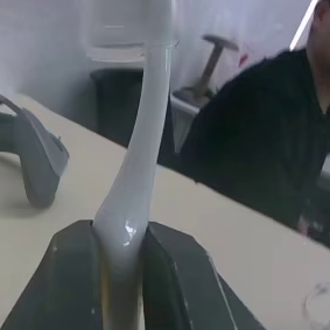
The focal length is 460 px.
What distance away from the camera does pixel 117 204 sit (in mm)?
95

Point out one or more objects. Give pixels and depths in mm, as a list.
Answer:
- person (285, 126): 943 mm

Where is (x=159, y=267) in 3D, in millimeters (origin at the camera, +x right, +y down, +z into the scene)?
(-1, 18, 79)

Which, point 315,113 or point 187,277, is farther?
point 315,113

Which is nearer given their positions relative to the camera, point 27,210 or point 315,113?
point 27,210

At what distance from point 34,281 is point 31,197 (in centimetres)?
44.7

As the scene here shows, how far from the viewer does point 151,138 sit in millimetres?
102

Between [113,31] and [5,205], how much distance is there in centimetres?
40.4

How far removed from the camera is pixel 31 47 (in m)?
0.834

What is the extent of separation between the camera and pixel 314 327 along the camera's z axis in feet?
1.629

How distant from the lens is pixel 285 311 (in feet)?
1.655

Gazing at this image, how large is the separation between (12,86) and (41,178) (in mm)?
385

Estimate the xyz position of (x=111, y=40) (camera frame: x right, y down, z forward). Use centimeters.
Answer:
(-1.3, -3.0, 11.2)

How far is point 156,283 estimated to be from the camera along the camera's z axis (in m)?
0.077

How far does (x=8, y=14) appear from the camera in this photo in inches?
29.71

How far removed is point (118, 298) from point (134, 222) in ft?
0.051

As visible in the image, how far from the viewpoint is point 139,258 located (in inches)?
3.57
